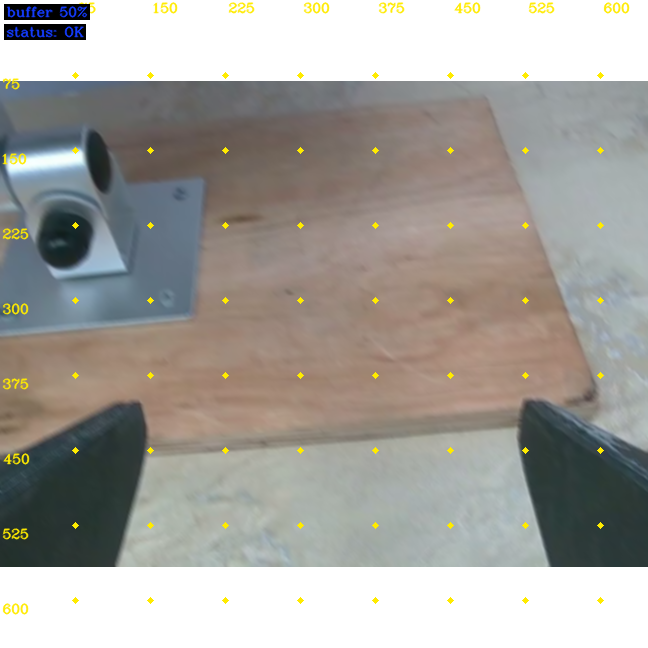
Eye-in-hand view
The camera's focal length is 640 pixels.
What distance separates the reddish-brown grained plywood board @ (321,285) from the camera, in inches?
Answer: Around 12.0 inches
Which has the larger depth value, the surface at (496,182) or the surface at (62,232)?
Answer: The surface at (496,182)
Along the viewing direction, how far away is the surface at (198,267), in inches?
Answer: Around 12.5 inches
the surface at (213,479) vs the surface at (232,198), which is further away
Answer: The surface at (232,198)
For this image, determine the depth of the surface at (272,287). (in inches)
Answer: Around 12.1 inches
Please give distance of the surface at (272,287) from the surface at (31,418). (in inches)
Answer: Around 4.7 inches
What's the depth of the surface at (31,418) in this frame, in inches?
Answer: Around 10.6 inches
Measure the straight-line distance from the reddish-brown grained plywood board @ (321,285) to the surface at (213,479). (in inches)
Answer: Around 4.0 inches
